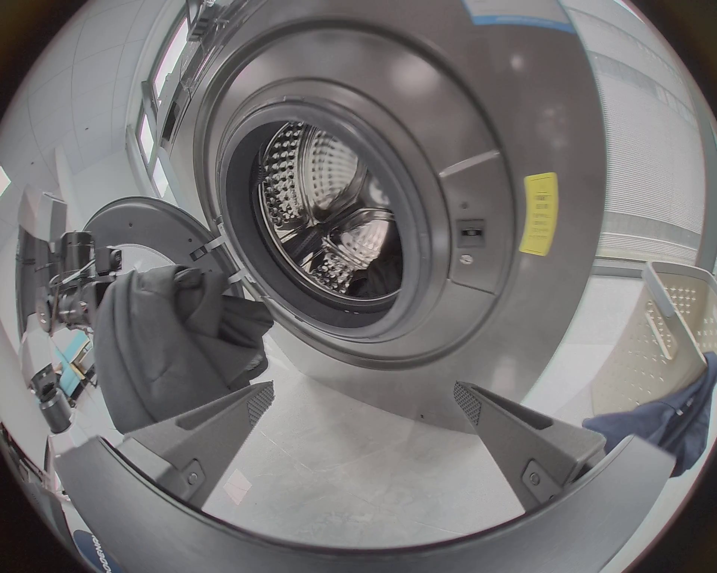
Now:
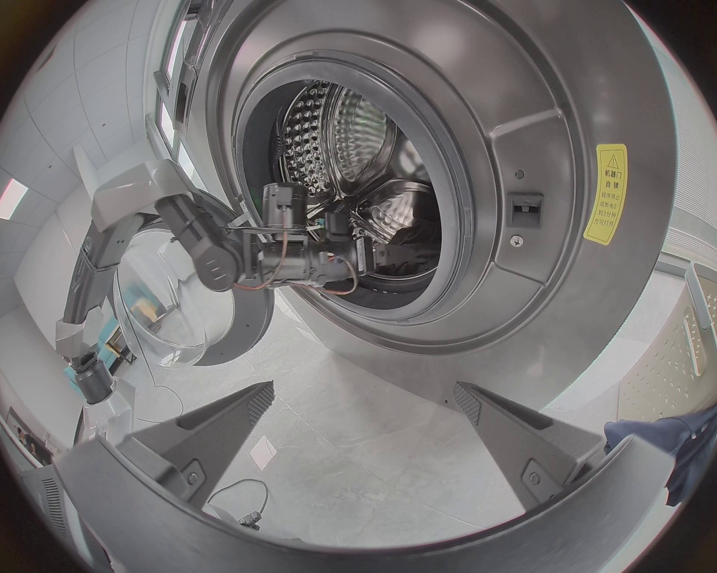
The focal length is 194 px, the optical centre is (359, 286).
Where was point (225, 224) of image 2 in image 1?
[202, 245]
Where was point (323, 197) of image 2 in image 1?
[296, 223]
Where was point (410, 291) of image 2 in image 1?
[379, 310]
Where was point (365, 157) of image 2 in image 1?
[336, 187]
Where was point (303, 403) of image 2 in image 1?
[278, 430]
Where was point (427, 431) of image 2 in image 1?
[407, 448]
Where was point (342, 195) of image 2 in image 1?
[314, 222]
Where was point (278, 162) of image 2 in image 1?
[257, 189]
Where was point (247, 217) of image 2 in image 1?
[224, 239]
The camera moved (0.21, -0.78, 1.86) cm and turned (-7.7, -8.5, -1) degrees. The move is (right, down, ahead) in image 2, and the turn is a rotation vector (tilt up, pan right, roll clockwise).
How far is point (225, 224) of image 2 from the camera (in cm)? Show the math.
Same point in image 1: (202, 245)
Lens distortion: too large to triangulate
Estimated depth ≈ 28.8 cm
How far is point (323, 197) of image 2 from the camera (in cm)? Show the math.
Same point in image 1: (296, 223)
Lens distortion: small
With the camera's turn undone = (296, 223) rotated by (7.7, 8.5, 1) degrees = (325, 195)
Parallax in x = 325 - 323 = 2 px, too small to triangulate
Estimated depth ≈ 51.9 cm
